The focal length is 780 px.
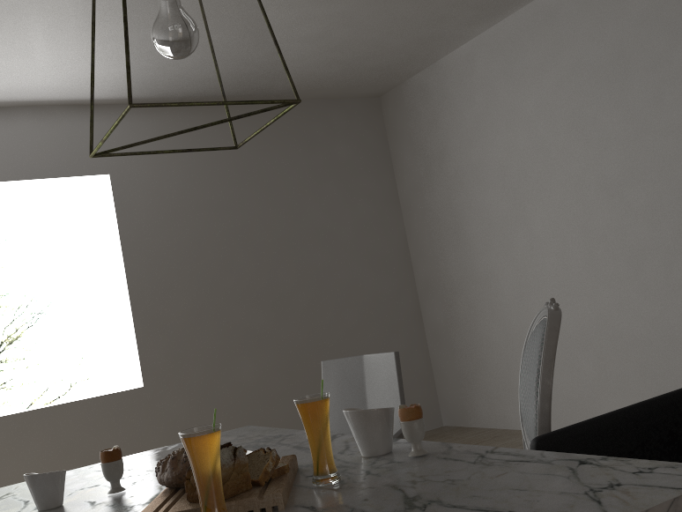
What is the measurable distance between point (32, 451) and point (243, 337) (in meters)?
1.35

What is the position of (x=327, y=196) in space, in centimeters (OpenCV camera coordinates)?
(-9, -40, 529)

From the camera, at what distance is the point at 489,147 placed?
15.4ft

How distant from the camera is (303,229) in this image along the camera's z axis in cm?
516

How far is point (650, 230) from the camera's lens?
3790mm

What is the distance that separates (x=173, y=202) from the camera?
4.76m

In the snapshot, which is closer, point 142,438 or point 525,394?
point 525,394

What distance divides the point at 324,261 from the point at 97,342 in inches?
60.1

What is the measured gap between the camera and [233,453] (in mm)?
1393

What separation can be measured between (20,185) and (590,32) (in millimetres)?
3225

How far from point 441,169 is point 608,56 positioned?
1.48 meters

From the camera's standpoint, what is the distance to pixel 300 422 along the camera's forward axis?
494 centimetres

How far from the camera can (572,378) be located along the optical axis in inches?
171

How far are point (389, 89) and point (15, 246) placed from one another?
2672mm

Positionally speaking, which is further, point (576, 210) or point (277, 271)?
point (277, 271)

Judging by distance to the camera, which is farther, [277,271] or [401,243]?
[401,243]

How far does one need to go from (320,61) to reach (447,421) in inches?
102

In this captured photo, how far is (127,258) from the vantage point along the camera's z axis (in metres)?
4.57

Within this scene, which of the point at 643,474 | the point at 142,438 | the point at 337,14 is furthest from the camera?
the point at 142,438

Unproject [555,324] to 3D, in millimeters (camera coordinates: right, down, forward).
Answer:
(498, 159, 1818)

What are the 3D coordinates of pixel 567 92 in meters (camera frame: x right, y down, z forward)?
(1.20, -0.86, 4.12)

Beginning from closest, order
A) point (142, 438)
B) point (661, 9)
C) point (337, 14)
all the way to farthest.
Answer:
point (661, 9)
point (337, 14)
point (142, 438)

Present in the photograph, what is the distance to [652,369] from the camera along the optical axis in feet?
12.7
